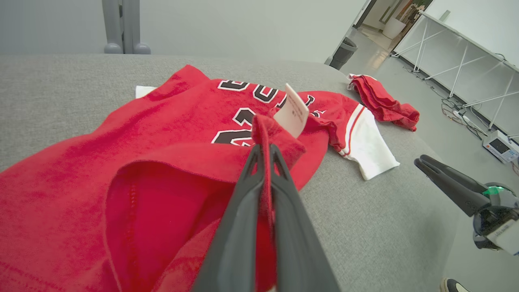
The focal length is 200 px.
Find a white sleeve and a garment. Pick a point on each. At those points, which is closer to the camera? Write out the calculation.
White sleeve: at (368, 152), depth ≈ 30.7 cm
Garment: at (391, 112), depth ≈ 41.5 cm
Compare the depths: 30.7 < 41.5
Closer to the camera: white sleeve
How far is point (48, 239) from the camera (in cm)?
11.2
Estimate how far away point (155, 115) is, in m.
0.187
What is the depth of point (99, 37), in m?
0.462
